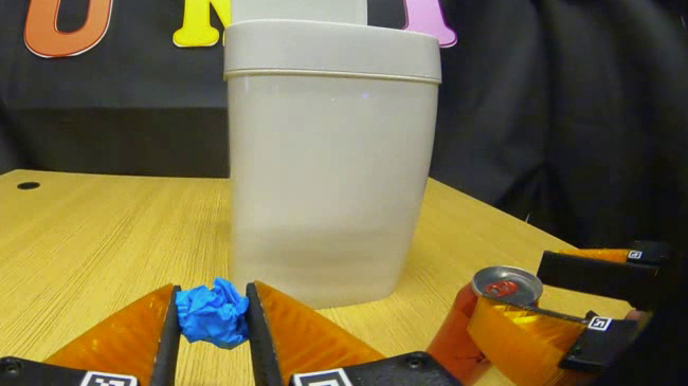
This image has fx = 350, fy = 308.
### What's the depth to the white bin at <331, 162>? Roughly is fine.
about 27 centimeters

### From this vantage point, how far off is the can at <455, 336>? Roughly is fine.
about 20 centimeters

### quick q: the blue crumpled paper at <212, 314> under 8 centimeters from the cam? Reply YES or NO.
NO

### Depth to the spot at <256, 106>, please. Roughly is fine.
about 24 centimeters

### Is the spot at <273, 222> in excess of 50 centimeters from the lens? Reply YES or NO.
NO

